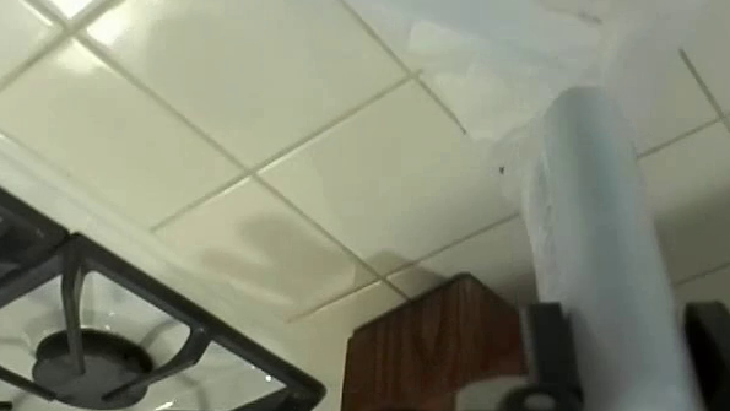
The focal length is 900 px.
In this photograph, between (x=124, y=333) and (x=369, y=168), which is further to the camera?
(x=124, y=333)

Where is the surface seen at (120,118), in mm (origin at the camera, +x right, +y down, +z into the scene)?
(-124, -44, 484)

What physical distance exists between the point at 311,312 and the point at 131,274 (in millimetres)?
114

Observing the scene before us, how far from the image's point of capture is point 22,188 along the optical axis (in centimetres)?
53.3

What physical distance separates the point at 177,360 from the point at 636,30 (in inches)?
15.64

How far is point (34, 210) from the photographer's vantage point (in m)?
0.547

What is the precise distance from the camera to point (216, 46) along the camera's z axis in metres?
0.445

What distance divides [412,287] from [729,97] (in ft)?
0.745

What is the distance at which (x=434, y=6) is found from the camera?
414 mm

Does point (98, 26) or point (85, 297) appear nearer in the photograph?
point (98, 26)

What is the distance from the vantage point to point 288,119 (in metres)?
0.475

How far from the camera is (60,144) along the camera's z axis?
19.73 inches

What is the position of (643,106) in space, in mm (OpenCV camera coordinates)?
(142, -51, 449)

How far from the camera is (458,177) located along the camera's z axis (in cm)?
49.7

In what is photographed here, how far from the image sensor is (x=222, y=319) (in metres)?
0.616

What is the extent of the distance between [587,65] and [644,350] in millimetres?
299

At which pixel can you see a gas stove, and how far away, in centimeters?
(99, 368), 65.4 centimeters

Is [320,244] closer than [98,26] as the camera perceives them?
No
